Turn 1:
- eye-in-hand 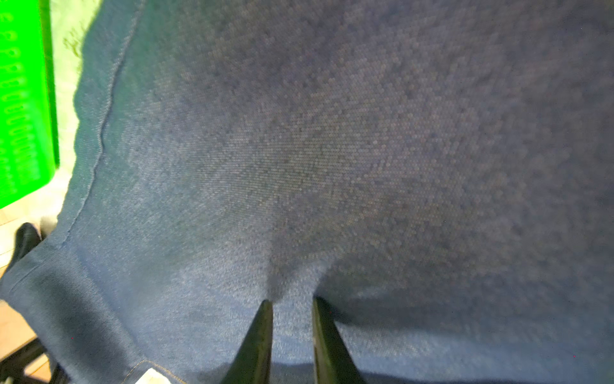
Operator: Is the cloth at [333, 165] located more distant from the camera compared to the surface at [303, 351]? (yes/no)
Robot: no
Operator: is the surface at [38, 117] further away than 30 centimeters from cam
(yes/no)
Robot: no
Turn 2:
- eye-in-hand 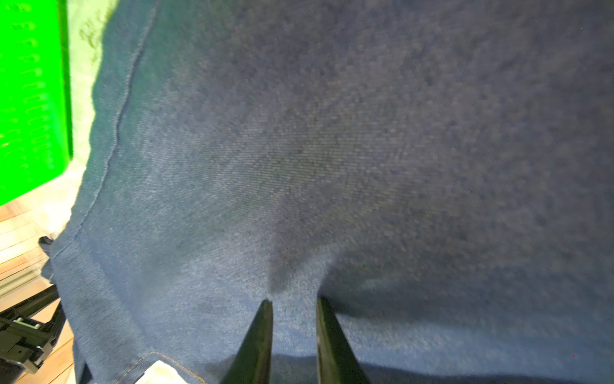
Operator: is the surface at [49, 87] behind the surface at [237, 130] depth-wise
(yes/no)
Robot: yes
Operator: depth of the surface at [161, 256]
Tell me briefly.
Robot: 13.8 centimeters.
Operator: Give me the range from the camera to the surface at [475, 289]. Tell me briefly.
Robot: Close to 6.5 centimeters.
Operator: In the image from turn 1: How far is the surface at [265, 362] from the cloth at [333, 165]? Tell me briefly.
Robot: ~6.6 centimeters
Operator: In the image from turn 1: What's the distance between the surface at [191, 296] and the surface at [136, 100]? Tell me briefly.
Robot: About 10.3 centimeters, straight-line.
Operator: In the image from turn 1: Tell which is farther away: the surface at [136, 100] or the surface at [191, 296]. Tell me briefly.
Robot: The surface at [191, 296] is deeper.
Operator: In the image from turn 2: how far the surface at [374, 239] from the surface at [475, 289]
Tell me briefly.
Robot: It's about 3.1 centimeters.
